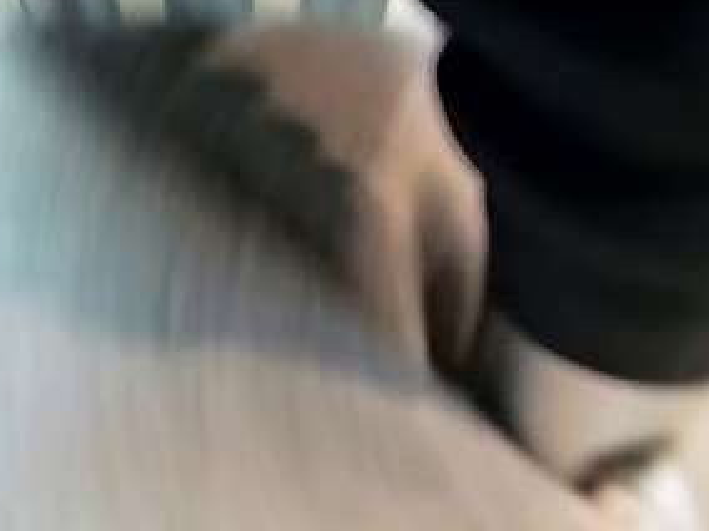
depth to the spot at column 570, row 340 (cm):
8
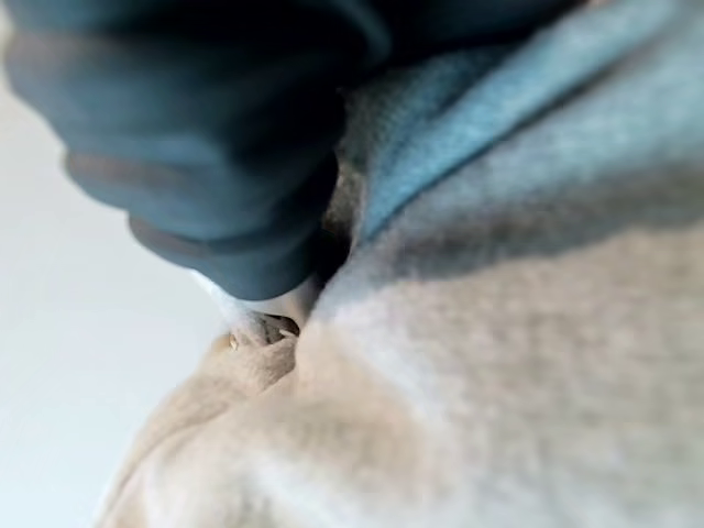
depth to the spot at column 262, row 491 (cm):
7
